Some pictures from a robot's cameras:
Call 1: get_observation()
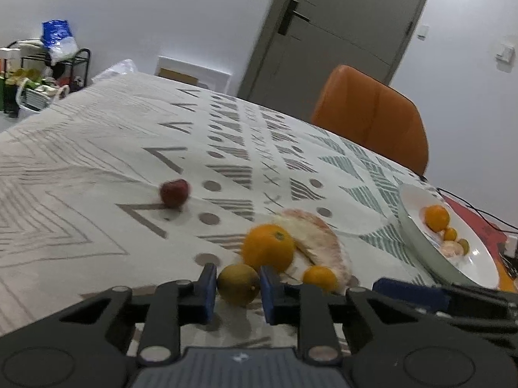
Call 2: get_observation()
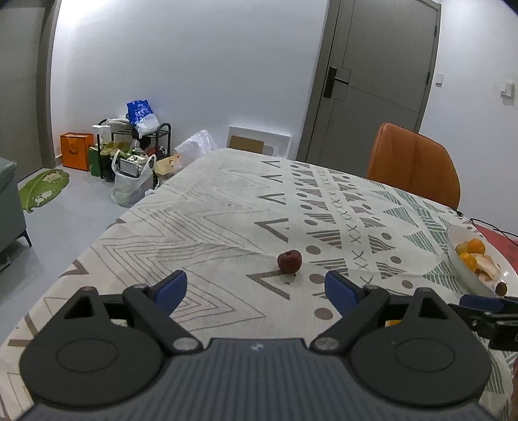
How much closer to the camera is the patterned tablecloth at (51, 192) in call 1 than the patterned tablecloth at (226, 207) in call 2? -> 5.4 inches
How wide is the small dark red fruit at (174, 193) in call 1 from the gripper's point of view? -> 0.9 inches
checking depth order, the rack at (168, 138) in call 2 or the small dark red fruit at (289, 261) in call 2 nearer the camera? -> the small dark red fruit
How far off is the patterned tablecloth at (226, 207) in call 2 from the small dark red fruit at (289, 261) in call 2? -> 5.0 inches
